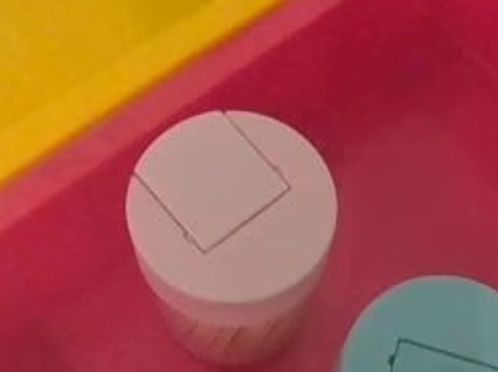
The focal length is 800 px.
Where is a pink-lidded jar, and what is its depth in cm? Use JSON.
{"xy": [231, 197], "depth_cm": 18.8}
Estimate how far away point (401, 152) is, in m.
0.29
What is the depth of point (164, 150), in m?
0.19
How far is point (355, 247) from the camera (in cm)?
27.6
